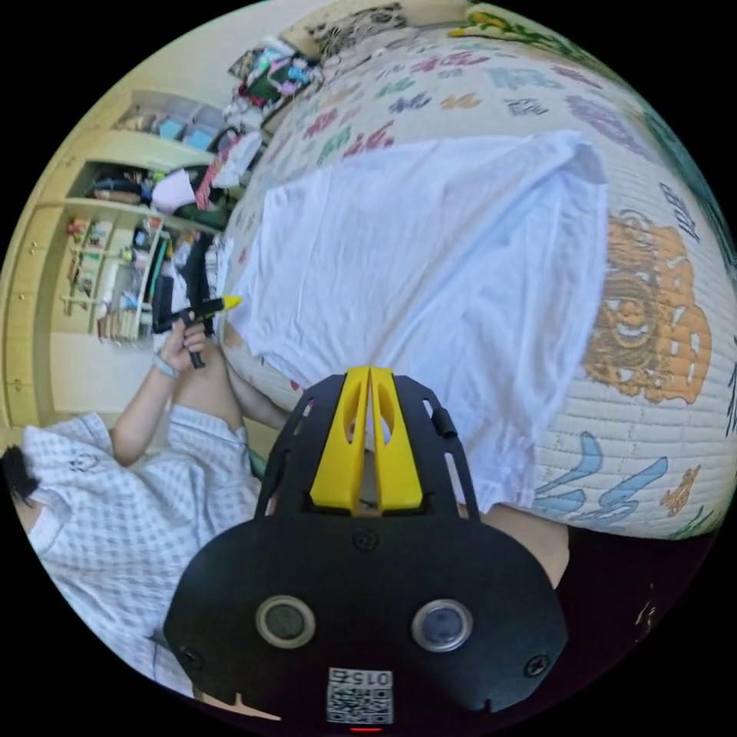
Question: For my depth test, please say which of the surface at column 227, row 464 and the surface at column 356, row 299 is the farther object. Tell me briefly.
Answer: That would be the surface at column 227, row 464.

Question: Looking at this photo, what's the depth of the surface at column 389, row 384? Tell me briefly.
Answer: Somewhere near 10.5 cm.

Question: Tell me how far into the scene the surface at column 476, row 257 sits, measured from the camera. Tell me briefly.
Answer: Close to 15.4 cm.

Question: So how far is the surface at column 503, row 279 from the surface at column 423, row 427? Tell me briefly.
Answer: Approximately 14.2 cm.

